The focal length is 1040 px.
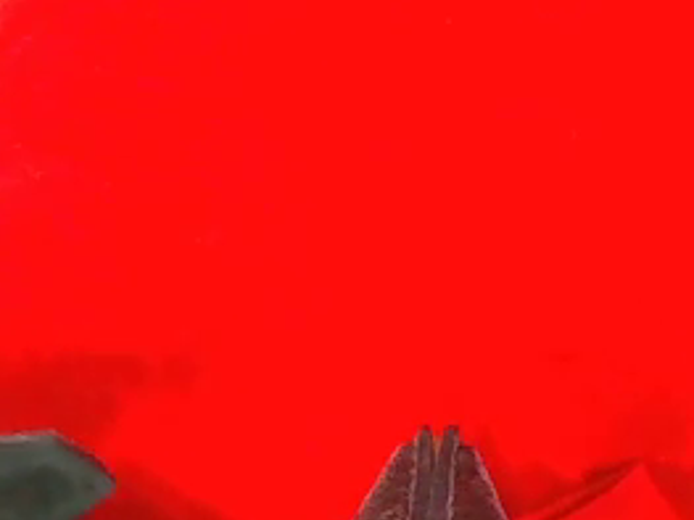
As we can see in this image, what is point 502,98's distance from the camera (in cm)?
17.2

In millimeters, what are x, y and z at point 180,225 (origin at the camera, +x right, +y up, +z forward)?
(-31, 6, 202)

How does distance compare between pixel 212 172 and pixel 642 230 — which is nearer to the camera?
pixel 642 230

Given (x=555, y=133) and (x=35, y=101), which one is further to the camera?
(x=35, y=101)

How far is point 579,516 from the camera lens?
180 millimetres

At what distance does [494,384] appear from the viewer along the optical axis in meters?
0.18

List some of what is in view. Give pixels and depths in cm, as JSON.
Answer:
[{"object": "red cloth", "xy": [555, 14], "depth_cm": 16.5}]

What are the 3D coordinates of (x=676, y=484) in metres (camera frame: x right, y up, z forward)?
(0.058, -0.039, 0.175)

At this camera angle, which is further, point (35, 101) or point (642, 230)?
point (35, 101)

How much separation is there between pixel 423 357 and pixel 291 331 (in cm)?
2.6

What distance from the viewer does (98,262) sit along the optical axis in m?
0.21

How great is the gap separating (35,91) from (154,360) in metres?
0.06

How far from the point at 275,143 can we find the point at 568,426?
0.07m

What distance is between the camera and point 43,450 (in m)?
0.16

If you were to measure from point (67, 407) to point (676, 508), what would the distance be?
0.12m

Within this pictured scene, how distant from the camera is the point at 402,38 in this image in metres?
0.18

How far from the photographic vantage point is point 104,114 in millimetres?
205

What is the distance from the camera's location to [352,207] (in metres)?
0.19
